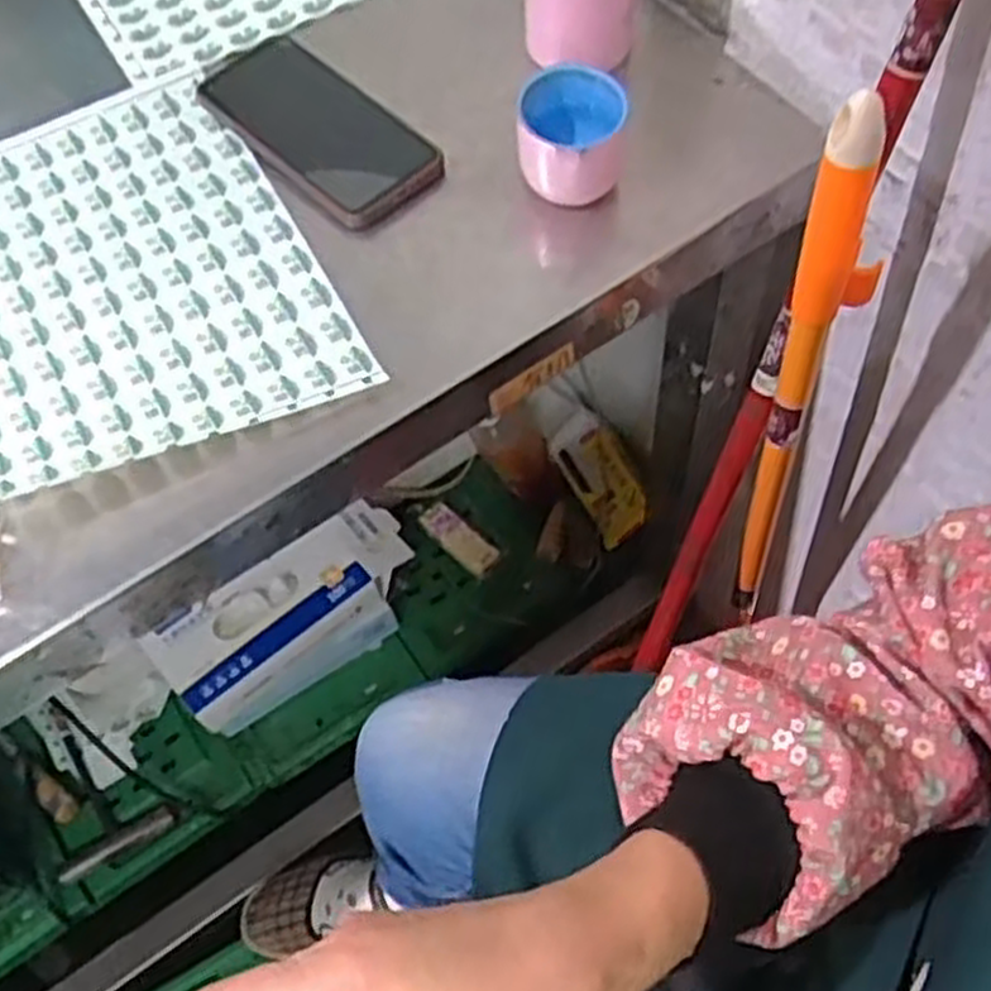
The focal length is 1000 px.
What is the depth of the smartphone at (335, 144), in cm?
61.4
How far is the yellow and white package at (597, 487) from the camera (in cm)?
111.7
